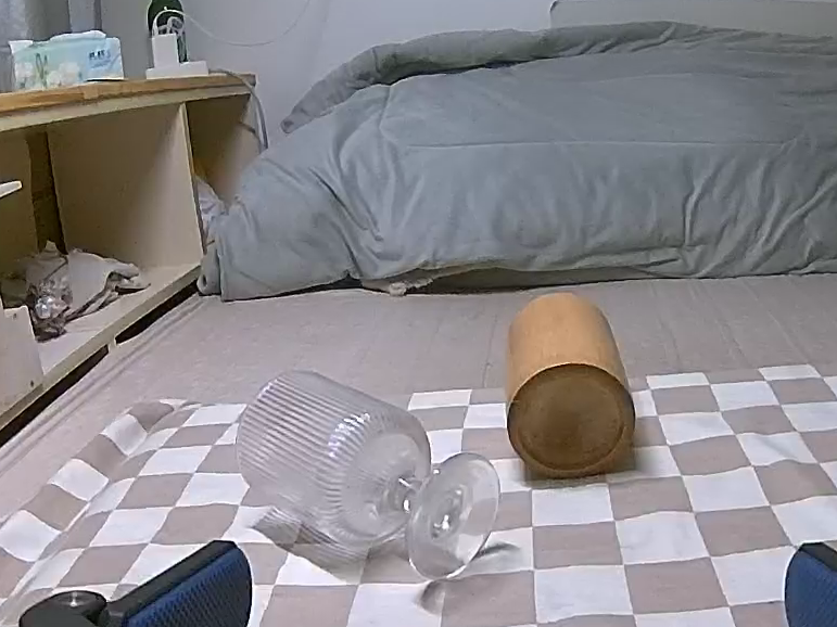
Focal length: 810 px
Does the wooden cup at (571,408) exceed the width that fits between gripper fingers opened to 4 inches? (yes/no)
No
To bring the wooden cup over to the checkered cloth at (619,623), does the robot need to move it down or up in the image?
Down
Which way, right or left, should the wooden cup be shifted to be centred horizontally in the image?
Left
